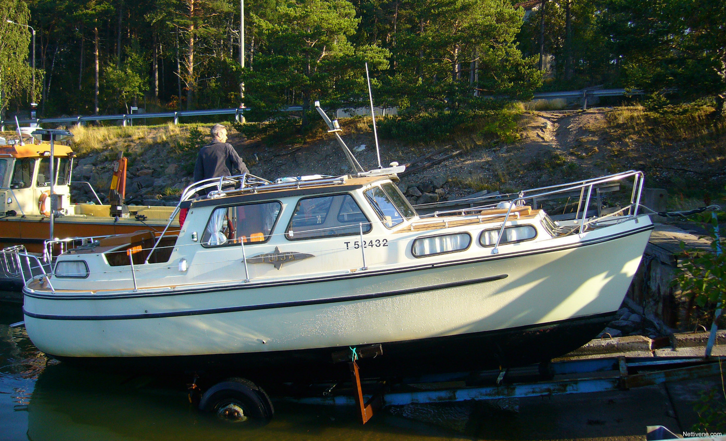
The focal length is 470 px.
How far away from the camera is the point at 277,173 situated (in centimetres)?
1730

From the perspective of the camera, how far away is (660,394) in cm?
485

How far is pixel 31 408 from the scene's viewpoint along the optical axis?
18.6ft

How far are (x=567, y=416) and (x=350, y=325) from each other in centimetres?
241

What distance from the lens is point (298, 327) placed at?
4.79m

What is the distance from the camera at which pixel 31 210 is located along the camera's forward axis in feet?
33.2

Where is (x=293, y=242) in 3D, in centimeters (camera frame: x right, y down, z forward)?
(-74, 23, 501)

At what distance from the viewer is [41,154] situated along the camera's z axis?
10.1 m

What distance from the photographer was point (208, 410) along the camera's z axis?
507 centimetres

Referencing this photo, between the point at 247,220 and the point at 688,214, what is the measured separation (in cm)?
499

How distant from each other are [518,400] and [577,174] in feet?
30.8

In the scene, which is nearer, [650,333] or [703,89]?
[650,333]

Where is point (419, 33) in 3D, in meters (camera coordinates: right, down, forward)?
(2.23, -7.36, 18.45)

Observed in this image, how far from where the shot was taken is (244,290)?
480 cm

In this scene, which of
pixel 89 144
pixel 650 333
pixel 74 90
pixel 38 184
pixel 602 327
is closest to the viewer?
pixel 602 327

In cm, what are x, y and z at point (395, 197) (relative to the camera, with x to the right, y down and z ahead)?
(40, -28, 572)

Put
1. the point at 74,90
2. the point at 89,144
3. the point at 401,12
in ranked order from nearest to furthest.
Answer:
the point at 89,144
the point at 401,12
the point at 74,90

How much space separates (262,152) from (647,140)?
13.3m

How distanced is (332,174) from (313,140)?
2.17 m

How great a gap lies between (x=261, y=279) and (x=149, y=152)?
1755 cm

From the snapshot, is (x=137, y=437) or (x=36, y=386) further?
(x=36, y=386)

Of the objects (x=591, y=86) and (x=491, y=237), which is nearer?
(x=491, y=237)

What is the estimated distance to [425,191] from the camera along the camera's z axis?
13797 mm
